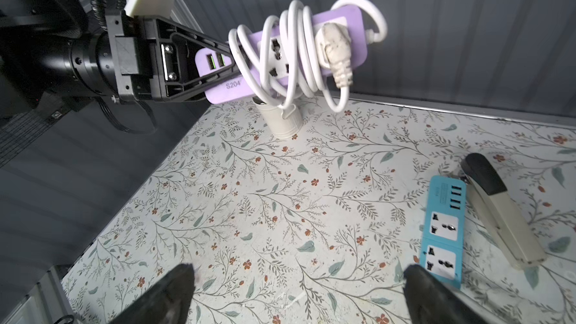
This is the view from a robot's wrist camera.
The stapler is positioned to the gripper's right.
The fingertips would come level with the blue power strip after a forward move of 19 cm.
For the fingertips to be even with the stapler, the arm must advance 17 cm.
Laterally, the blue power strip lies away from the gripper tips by 21 cm to the right.
